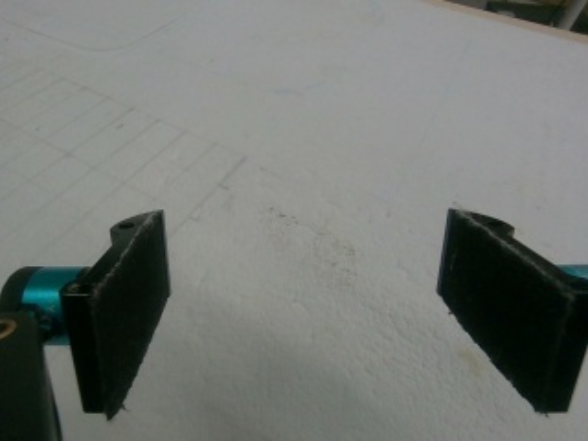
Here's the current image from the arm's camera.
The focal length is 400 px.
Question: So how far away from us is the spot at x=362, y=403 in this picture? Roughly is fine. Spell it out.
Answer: five inches

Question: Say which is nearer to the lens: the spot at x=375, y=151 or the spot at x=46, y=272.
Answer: the spot at x=46, y=272

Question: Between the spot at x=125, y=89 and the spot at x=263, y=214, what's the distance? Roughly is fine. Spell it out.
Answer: five inches

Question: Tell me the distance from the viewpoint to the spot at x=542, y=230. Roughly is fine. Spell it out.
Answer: eight inches

